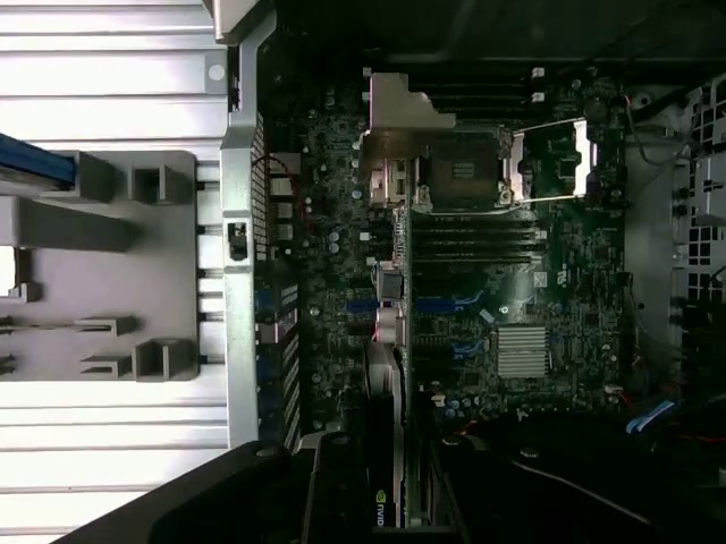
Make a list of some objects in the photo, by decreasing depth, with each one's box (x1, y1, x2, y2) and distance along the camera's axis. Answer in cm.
- green motherboard: [295, 77, 632, 430], 38.7 cm
- blue flat part: [451, 340, 483, 354], 38.7 cm
- blue flat part: [346, 299, 380, 314], 38.6 cm
- blue flat part: [414, 298, 456, 314], 38.5 cm
- silver heat sink: [497, 325, 550, 379], 38.3 cm
- blue flat part: [0, 134, 76, 189], 35.1 cm
- blue flat part: [258, 391, 281, 416], 27.7 cm
- blue flat part: [259, 419, 284, 443], 27.6 cm
- blue flat part: [256, 354, 279, 383], 27.6 cm
- blue flat part: [254, 289, 275, 312], 27.4 cm

